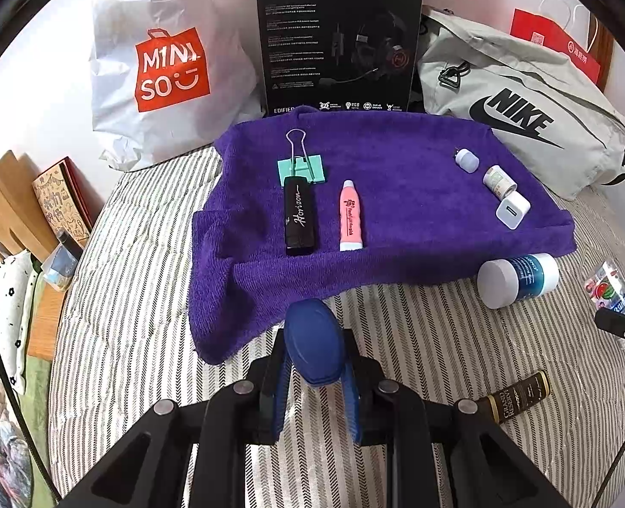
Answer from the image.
**Need the closer of the surface at (246, 353) and the surface at (166, 185) to the camera.**
surface at (246, 353)

**Estimate the distance between the camera and the surface at (207, 361). [millimeters] Digits only.**
137

**dist the surface at (160, 384) to the surface at (246, 353), in millimeters? Digits only.**
68

**depth of the surface at (179, 438)
[millimeters] Digits only.**
57

**Based on this photo, what's the distance between the surface at (166, 185) and the surface at (179, 438), in millimeters? Digits only.**
286

**is the surface at (139, 371) closer than 400 millimetres to the camera**
Yes.

**From the camera, how far is the surface at (349, 319), in millimeters? Digits only.**
169

**For the log: distance between the surface at (139, 371) and the surface at (349, 319), in millimeters? Digits only.**
158

